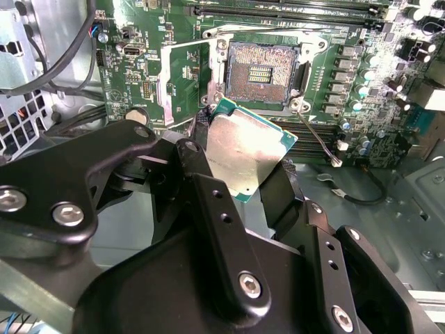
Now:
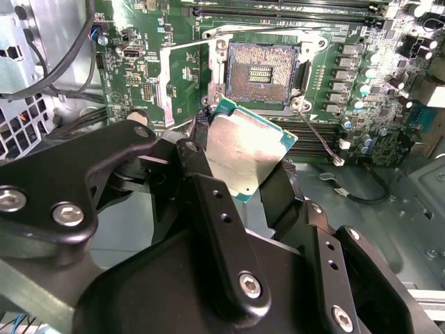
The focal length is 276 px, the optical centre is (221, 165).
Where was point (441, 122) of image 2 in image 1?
[439, 125]
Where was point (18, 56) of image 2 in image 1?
[17, 52]
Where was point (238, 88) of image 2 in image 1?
[238, 88]
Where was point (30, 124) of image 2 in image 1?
[29, 120]
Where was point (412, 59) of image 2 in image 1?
[411, 62]
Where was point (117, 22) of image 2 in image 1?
[117, 20]
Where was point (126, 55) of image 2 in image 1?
[126, 52]
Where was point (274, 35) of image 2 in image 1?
[275, 36]
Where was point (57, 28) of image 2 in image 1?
[57, 25]
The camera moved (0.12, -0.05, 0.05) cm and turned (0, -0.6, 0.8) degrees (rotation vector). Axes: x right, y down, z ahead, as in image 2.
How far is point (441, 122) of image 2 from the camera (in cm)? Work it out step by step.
Match in image 1: (439, 125)
Lens distortion: small
Corrected for the turn = (439, 125) rotated by (0, 0.6, -0.8) degrees = (443, 122)
Shift in x = 443 - 441 = 2 px, too small to triangulate
Depth by eye ~ 23.9 cm
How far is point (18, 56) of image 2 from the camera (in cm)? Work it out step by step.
Match in image 1: (17, 52)
Lens distortion: small
Corrected for the turn = (17, 52) rotated by (0, 0.6, -0.8) degrees = (20, 56)
Shift in x = 20 - 18 = 2 px, too small to triangulate
Depth by eye ~ 16.1 cm
